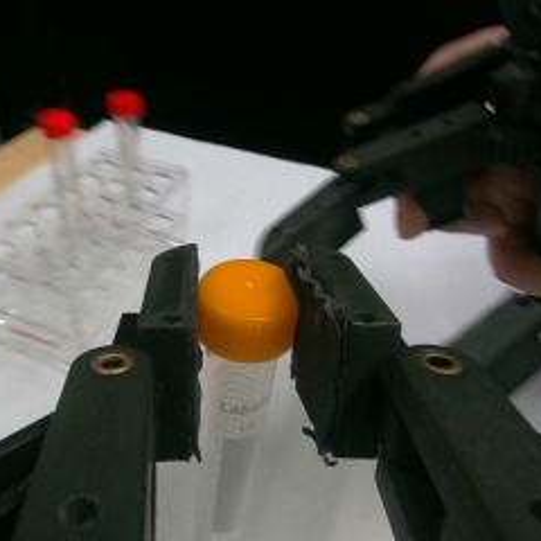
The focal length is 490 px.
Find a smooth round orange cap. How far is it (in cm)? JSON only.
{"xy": [249, 309], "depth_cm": 8.3}
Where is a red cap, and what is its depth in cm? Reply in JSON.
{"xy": [125, 102], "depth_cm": 33.4}
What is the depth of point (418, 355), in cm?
7.1
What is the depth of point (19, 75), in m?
1.384
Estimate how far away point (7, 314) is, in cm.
34.7
